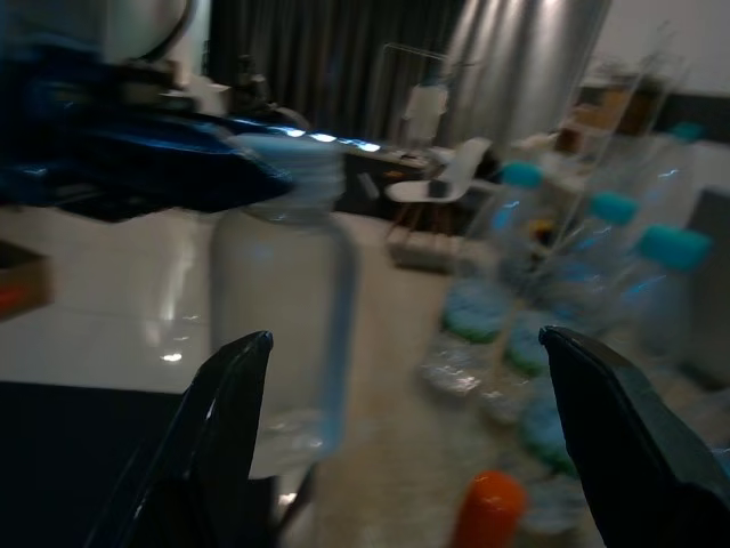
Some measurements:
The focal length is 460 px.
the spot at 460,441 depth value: 37 cm.
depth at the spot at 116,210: 15 cm.
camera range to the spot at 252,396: 10 cm.
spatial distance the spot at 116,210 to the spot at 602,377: 15 cm.
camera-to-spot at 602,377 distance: 8 cm.
